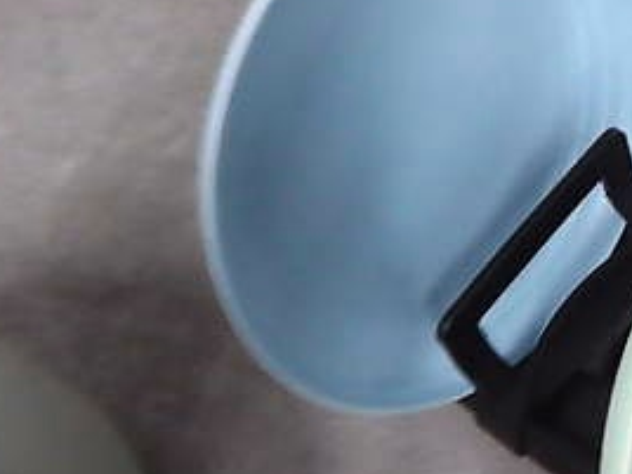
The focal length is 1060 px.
### the camera and the point at 137,206 more than 10 inches apart?
A) No
B) Yes
B) Yes

### The point at 527,31 — depth?
A) 16 inches
B) 35 inches
C) 23 inches
D) 10 inches
A) 16 inches

### Let me know the depth of the point at 112,229.
A) 34 inches
B) 53 inches
C) 22 inches
C) 22 inches

